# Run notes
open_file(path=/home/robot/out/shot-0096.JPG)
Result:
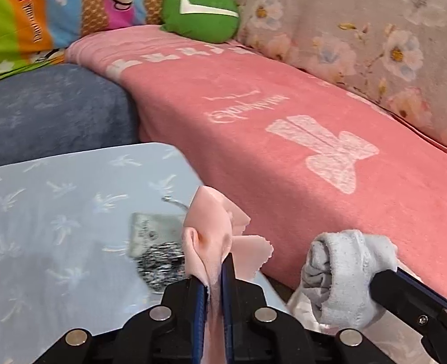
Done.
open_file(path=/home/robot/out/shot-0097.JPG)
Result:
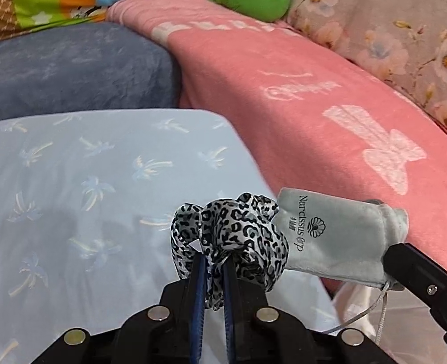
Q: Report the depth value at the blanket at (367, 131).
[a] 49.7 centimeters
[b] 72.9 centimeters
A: [a]
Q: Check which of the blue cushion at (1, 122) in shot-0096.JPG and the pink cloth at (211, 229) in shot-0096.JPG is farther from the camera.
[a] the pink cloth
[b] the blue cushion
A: [b]
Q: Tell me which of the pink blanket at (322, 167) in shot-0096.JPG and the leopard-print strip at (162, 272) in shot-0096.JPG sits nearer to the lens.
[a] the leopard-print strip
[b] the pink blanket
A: [a]
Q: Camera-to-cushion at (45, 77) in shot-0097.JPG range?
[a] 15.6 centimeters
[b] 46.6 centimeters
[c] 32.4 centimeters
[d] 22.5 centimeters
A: [b]
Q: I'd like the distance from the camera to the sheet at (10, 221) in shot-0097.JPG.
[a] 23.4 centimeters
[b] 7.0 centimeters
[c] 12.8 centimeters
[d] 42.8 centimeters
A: [a]
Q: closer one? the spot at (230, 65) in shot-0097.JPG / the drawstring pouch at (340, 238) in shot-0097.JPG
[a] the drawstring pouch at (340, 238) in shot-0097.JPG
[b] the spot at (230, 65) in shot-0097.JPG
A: [a]
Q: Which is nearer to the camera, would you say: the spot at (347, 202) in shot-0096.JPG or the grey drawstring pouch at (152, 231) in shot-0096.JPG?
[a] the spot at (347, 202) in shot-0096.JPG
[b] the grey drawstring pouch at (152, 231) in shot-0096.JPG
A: [b]
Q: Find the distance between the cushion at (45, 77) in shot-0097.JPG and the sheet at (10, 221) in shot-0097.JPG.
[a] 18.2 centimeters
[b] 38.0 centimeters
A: [b]
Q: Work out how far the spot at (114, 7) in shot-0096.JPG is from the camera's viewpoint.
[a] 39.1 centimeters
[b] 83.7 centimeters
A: [b]
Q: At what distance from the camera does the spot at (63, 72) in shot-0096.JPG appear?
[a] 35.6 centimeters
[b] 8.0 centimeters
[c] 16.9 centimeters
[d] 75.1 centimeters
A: [d]
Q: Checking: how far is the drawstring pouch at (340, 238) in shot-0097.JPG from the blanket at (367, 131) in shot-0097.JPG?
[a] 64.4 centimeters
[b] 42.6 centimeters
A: [b]
